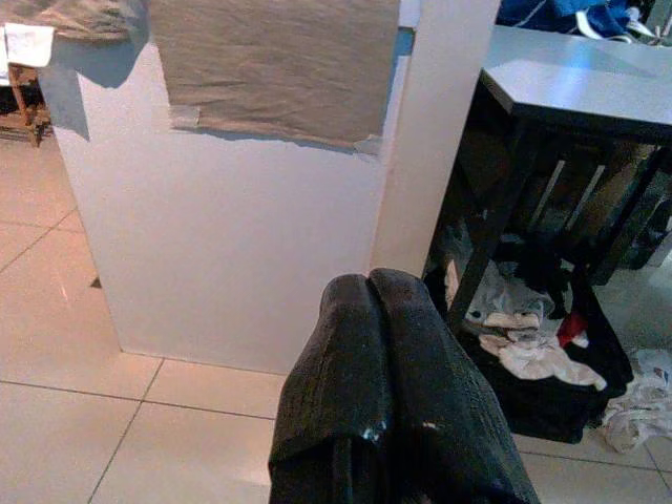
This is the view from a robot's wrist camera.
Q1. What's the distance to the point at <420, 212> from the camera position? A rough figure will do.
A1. 68 centimetres.

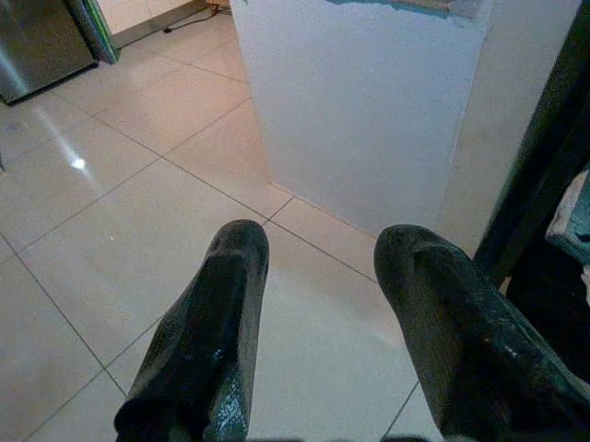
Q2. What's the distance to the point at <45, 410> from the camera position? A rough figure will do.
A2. 79 centimetres.

